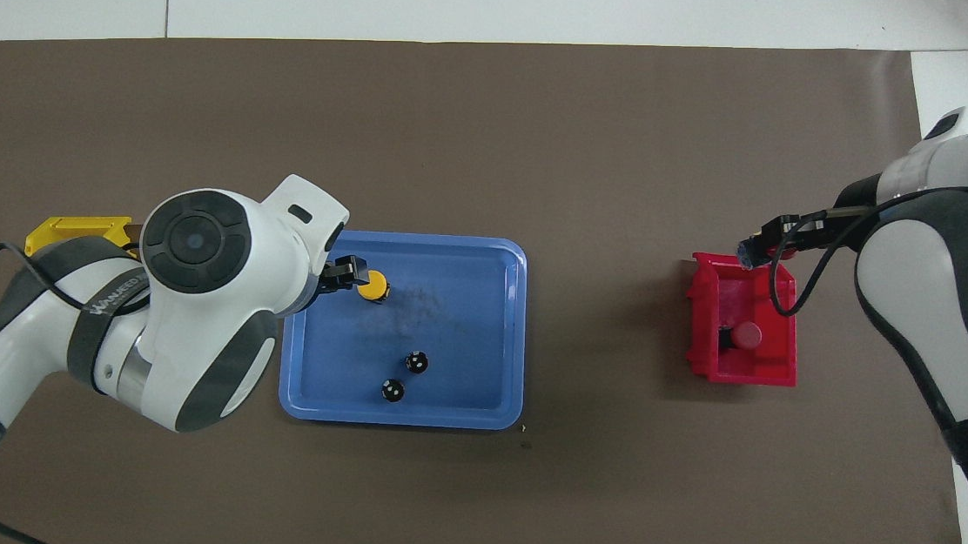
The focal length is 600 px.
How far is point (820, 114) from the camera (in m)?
0.885
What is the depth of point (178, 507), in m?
0.817
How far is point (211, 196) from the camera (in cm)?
39.1
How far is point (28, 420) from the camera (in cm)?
83.8
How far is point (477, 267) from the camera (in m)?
0.855
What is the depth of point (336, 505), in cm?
81.8
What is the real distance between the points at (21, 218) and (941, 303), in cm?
103.9
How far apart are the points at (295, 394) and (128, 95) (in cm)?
51.0
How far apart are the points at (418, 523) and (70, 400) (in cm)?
51.8
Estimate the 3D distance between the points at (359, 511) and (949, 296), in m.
0.675
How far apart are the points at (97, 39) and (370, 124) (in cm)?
43.4
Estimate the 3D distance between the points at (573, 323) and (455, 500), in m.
0.297
